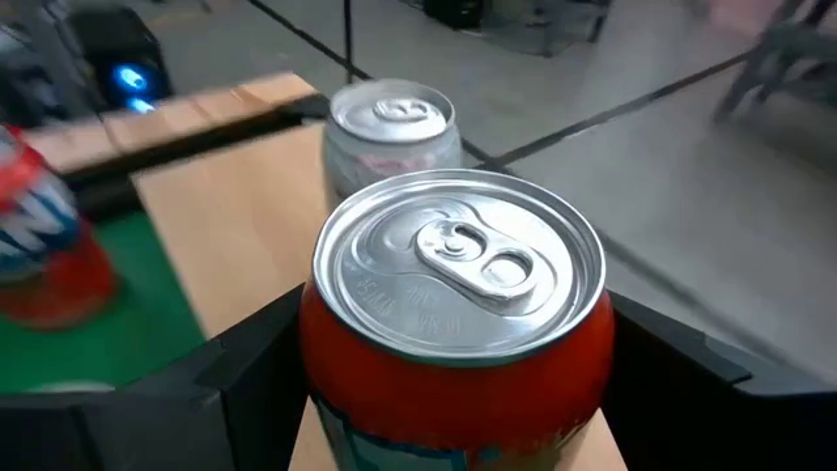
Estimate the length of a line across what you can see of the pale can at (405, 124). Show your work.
Real span ≈ 5.9 cm
Edges: (321, 153), (454, 109)
Span in pixels = √((454 - 321)² + (153 - 109)²) = 140 px
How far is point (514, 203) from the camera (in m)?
0.092
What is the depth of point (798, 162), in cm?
191.7
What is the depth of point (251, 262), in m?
0.264
